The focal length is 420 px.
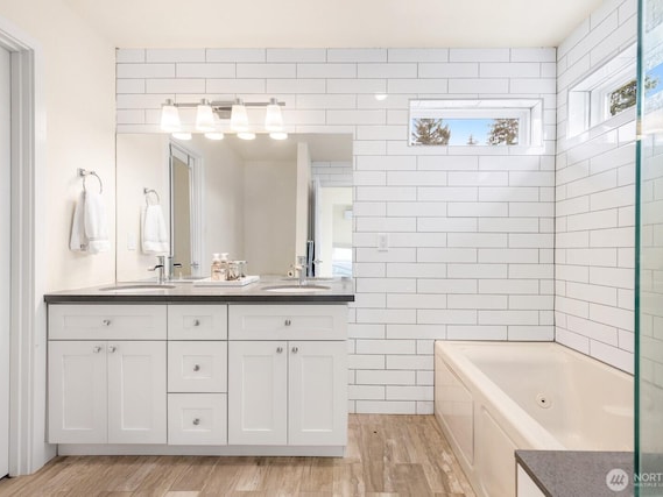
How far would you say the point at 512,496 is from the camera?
4.50 feet

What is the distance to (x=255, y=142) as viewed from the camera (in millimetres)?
2707

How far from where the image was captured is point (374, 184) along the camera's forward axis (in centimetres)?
268

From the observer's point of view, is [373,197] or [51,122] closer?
[51,122]

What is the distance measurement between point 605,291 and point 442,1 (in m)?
1.71

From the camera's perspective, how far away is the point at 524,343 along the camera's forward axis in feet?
8.62

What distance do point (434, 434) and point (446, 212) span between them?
1.33m

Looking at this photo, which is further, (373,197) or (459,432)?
(373,197)

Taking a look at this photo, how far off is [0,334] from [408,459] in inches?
78.7

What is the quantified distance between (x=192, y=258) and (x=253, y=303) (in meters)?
0.89

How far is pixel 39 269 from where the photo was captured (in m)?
2.04

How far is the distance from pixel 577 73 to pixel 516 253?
1091 mm

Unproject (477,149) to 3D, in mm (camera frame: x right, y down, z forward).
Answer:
(922, -627, 2651)

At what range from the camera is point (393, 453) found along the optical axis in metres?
2.18

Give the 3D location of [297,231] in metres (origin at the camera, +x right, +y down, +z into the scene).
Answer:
(-0.22, -0.11, 2.72)

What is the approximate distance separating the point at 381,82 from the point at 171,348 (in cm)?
198

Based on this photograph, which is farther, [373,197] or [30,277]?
[373,197]

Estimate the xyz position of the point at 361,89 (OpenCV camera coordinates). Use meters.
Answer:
(0.19, -1.01, 2.67)

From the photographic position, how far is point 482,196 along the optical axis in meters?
2.65

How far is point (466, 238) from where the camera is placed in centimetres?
266

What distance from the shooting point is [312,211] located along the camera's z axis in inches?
107
